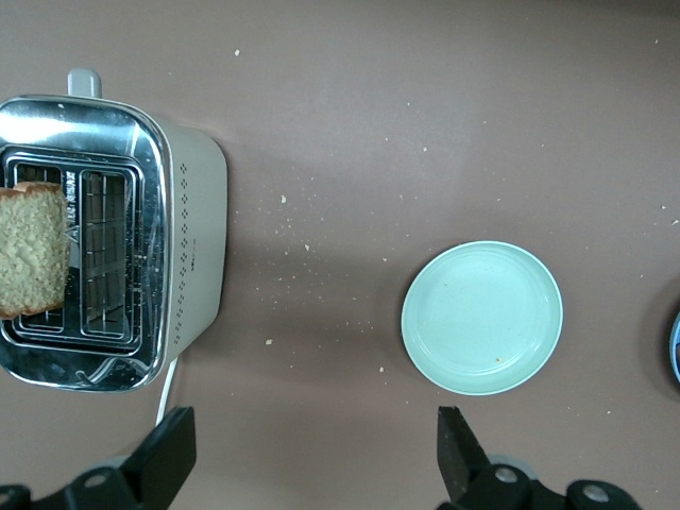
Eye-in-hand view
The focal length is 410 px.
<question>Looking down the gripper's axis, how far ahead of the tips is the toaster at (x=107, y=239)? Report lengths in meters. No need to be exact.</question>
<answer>Close to 0.20 meters.</answer>
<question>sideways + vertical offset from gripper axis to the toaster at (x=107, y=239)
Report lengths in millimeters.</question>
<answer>Shift 195 millimeters to the left and 63 millimeters up.</answer>
